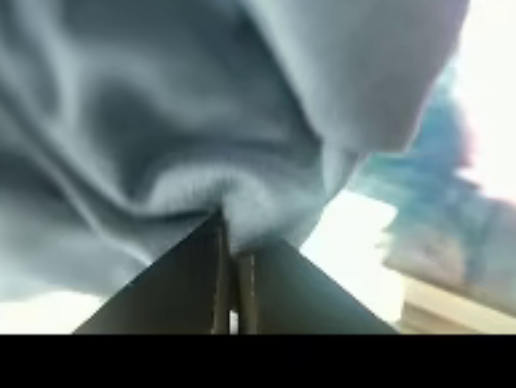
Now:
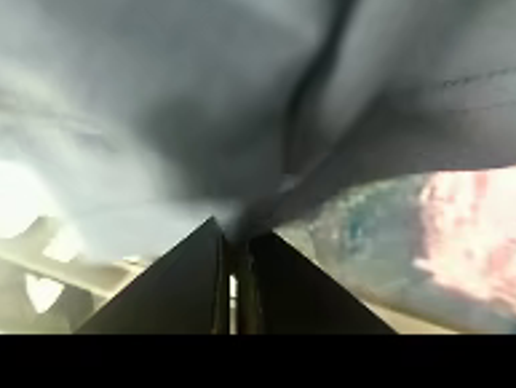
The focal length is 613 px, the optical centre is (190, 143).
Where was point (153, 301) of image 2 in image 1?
on the gripper
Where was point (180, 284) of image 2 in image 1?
on the gripper
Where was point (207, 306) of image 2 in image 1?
on the gripper
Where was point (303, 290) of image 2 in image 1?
on the gripper
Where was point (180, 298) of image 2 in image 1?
on the gripper
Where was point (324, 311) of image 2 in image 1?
on the gripper
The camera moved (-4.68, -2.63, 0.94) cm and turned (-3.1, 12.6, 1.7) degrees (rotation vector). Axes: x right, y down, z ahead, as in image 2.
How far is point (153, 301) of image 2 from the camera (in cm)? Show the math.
Match in image 1: it moves with the camera, so can't triangulate
Depth by eye ~ 10.9 cm
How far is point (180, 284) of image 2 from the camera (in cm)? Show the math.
Match in image 1: it moves with the camera, so can't triangulate
Depth by eye ~ 11.6 cm
